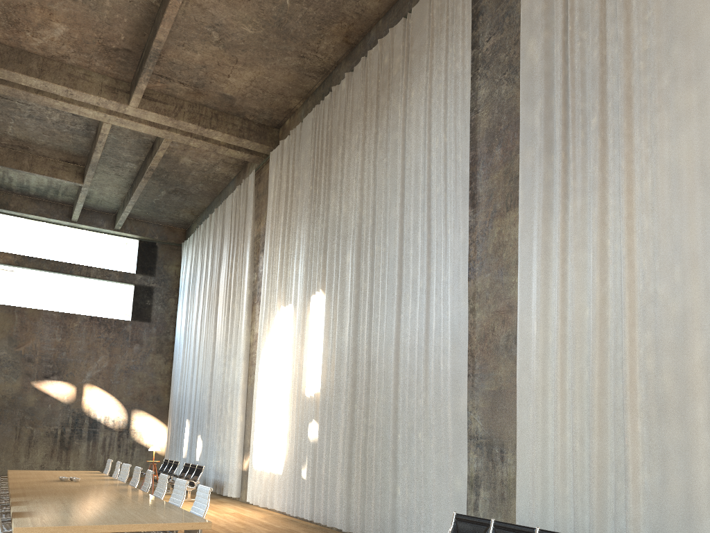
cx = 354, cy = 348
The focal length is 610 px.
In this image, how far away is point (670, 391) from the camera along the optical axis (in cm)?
540

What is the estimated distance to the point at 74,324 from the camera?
21.4 metres

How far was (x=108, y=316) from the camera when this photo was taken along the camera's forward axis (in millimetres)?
48232

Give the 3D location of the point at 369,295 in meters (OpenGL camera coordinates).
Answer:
(0.25, 0.89, -10.22)

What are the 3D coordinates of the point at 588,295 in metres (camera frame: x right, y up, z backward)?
(2.43, 0.55, -6.35)

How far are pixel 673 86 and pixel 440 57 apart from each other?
14.2 feet

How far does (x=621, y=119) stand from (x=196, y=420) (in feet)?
50.0

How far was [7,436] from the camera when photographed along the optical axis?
20.0m

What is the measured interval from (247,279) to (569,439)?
1118 cm

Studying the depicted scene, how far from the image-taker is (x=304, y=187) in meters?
13.3

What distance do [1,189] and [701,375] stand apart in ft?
71.3

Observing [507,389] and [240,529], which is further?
[240,529]

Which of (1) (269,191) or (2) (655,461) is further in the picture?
(1) (269,191)

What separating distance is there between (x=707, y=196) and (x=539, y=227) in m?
1.93

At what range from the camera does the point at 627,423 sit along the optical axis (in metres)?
5.68

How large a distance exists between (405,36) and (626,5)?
4.61 m

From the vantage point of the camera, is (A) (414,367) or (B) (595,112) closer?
(B) (595,112)

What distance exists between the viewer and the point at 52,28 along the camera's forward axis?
39.4 ft

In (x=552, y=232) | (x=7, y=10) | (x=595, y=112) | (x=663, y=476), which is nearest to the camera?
(x=663, y=476)

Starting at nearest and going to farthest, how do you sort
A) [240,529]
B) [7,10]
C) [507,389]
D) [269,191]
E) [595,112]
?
[595,112] < [507,389] < [240,529] < [7,10] < [269,191]

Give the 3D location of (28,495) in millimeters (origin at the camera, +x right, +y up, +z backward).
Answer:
(-3870, -1729, -7214)

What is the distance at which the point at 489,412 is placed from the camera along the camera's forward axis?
7.64 meters

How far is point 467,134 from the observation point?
27.6 feet
